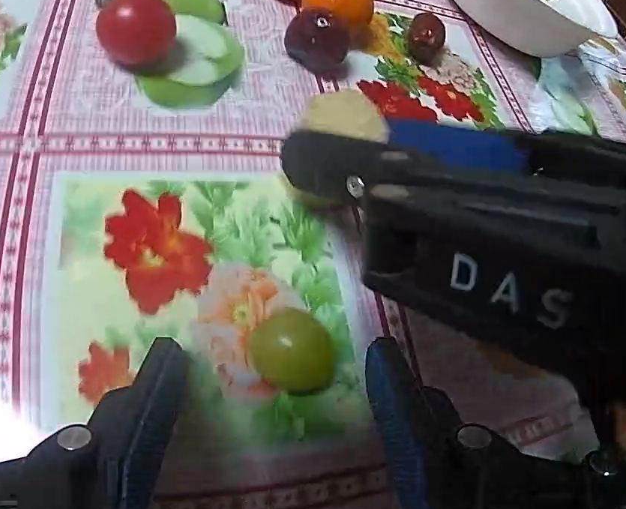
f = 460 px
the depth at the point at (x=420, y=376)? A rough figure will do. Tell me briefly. 15 centimetres from the camera.
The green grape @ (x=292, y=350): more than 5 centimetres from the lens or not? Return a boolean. true
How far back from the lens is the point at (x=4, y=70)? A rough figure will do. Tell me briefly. 15 centimetres.
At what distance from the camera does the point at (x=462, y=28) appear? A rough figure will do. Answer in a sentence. The point at (x=462, y=28) sits about 26 centimetres away.
